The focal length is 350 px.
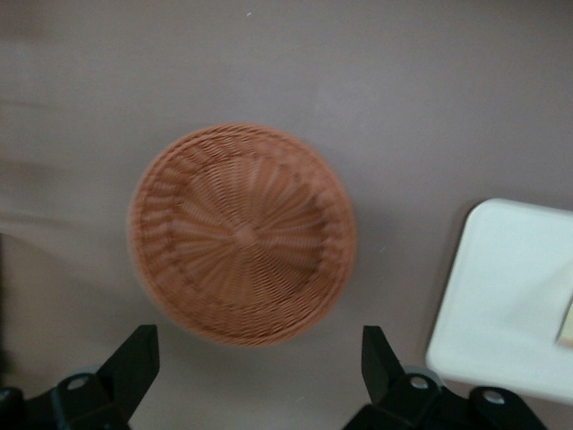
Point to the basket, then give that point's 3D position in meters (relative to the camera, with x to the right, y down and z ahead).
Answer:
[241,233], at (-0.067, 0.019, 0.486)

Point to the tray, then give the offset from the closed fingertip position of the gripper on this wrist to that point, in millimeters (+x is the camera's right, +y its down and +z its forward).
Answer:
(502, 305), offset (314, 68, 324)

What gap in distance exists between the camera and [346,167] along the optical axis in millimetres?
470

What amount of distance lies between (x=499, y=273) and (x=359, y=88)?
318mm

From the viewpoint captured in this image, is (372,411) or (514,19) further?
(514,19)

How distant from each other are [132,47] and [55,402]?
1.582 ft

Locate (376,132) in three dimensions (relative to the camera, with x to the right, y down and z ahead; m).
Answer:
(0.116, -0.116, 0.458)

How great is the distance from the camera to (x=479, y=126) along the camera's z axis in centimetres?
44.7

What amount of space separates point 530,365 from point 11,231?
0.800 metres

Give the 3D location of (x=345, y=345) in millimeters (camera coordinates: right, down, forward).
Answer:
(85, 189, 522)

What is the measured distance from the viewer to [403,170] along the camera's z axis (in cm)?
46.5

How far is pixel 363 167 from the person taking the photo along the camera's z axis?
46.8 centimetres

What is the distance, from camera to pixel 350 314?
51.2cm

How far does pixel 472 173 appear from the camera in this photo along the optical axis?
459 millimetres

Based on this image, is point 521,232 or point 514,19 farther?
point 521,232

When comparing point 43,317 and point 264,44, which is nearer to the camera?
point 264,44

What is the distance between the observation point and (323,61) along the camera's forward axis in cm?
44.6

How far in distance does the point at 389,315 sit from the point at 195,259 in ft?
0.966

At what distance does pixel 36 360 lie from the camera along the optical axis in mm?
571
